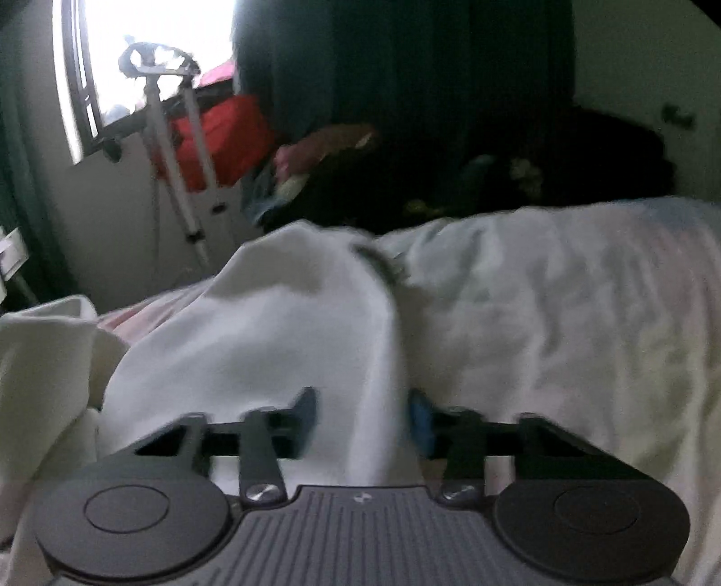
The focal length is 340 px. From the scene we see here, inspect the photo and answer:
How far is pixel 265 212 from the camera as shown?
1006 mm

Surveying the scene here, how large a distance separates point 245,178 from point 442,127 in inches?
32.10

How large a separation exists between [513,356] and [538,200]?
3.124 ft

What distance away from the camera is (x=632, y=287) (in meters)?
0.285

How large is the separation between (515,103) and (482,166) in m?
0.784

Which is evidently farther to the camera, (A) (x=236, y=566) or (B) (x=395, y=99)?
(B) (x=395, y=99)

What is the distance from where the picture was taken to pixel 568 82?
3.841 ft

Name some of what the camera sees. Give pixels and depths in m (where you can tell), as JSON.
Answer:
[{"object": "white stand", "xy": [166, 144], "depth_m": 0.632}, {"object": "white garment", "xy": [280, 325]}, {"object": "white wrinkled sheet", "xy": [563, 316], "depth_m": 0.267}]

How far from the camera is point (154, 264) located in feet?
4.233

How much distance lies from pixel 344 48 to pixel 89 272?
149.3 centimetres

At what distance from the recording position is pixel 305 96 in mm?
1025

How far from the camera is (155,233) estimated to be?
119.6 cm

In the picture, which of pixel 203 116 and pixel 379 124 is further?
pixel 379 124

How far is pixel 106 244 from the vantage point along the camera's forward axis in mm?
1160

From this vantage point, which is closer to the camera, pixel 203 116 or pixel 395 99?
pixel 203 116

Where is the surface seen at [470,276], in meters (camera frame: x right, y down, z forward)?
(0.104, -0.036, 0.319)

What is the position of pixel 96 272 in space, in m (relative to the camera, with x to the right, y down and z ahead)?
(-1.282, -0.197, 1.206)

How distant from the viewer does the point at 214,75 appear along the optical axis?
1038mm
